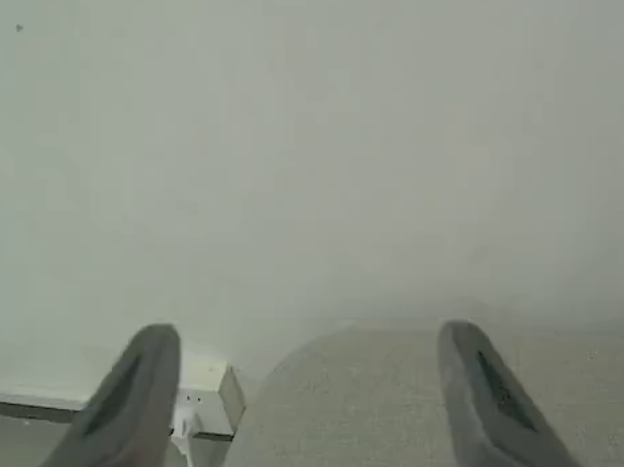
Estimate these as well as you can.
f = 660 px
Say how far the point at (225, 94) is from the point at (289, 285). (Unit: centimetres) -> about 21.1 centimetres
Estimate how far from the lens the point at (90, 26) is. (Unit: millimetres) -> about 521 millimetres
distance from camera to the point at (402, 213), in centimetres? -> about 59.5 centimetres
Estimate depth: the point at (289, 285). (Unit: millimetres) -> about 663 millimetres
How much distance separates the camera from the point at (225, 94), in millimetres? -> about 536 millimetres
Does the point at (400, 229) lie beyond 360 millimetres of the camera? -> yes
